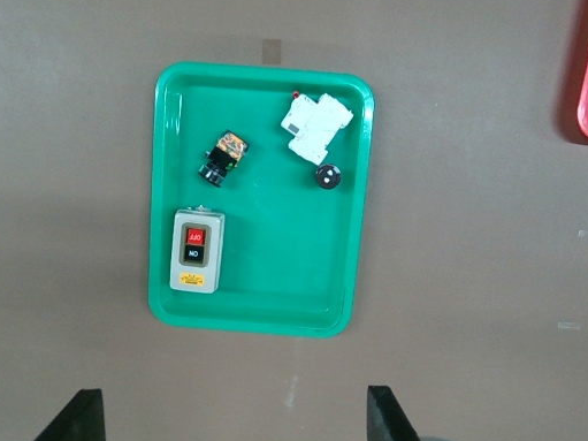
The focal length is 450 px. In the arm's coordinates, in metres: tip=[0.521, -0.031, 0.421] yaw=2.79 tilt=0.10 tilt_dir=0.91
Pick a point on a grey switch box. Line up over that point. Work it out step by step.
Grey switch box: pixel (196, 250)
Where the gripper would land: (268, 214)
Gap right in the image ≈ -0.086 m
Gap up in the image ≈ -0.033 m
Image right, in the arm's axes = (cos(yaw), sin(yaw)) = (cos(2.79), sin(2.79)) = (-0.939, 0.344)
Image up, in the arm's axes = (-sin(yaw), cos(yaw)) = (-0.344, -0.939)
Move = gap right × image right + gap up × image up = -0.086 × (-0.939, 0.344) + (-0.033) × (-0.344, -0.939) = (0.092, 0.001) m
Target = tip + move = (0.521, -0.031) + (0.092, 0.001) = (0.613, -0.030) m
Distance to move = √(0.092² + 0.001²) = 0.092 m
Lined up to begin with (within 0.02 m)? 0.092 ≥ 0.02, so no
